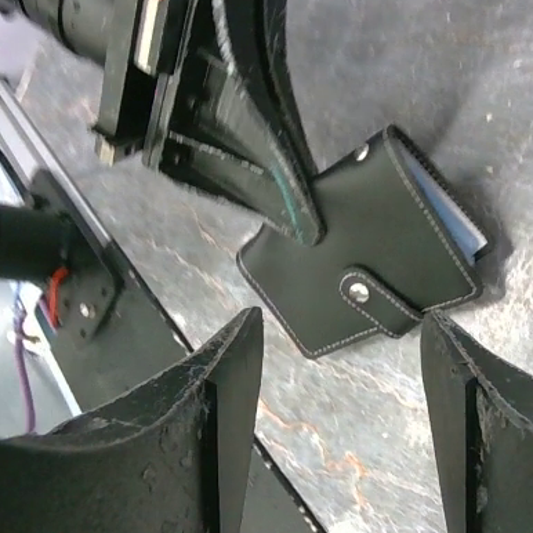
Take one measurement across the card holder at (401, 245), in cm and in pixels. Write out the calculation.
True size ≈ 7.9 cm
Edges: (313, 184), (415, 325)
Apparent size = sqrt((415 - 313)^2 + (325 - 184)^2) = 174 px
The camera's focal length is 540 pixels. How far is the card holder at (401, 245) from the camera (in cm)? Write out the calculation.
Depth = focal length * true size / apparent size = 540 * 7.9 / 174 = 24.5 cm
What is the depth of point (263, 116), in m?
0.22
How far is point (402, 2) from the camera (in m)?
0.30
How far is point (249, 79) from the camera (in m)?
0.22
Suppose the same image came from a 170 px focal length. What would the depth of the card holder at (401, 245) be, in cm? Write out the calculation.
Depth = focal length * true size / apparent size = 170 * 7.9 / 174 = 7.7 cm
